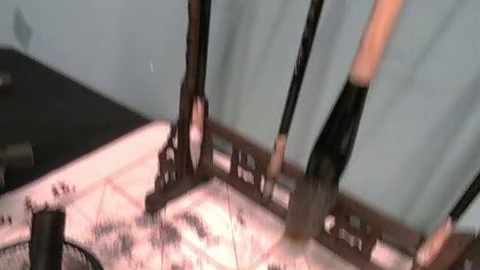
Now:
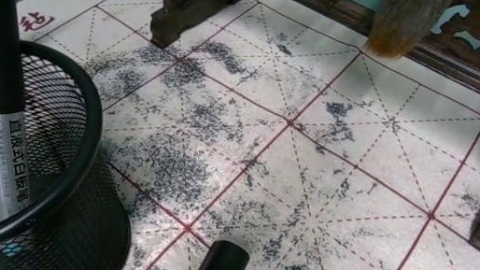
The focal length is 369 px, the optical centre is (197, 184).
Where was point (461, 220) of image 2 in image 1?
out of view
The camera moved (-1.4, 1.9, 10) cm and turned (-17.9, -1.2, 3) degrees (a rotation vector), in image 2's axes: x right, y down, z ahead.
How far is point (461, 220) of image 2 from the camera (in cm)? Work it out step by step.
Same point in image 1: out of view, so can't triangulate
Estimated depth ≈ 20.9 cm
